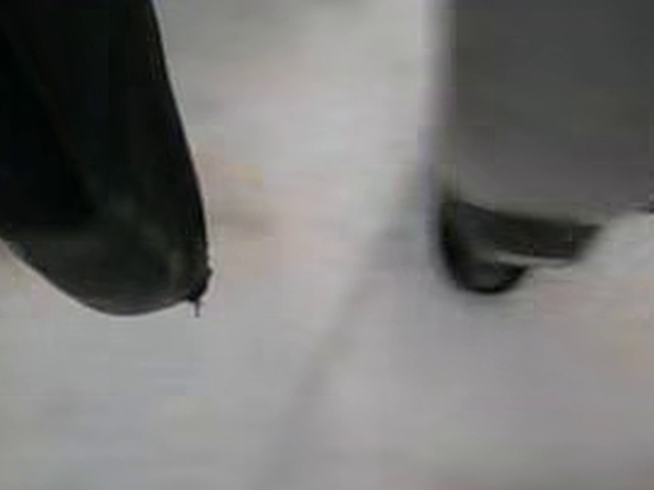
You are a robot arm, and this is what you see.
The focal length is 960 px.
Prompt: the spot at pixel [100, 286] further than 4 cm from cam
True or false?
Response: true

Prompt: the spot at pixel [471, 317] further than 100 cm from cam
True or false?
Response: false

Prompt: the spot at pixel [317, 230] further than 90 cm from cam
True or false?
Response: false

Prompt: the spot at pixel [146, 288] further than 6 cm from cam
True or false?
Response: true

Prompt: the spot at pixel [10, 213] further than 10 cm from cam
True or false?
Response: false

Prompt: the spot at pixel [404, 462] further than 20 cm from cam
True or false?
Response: true

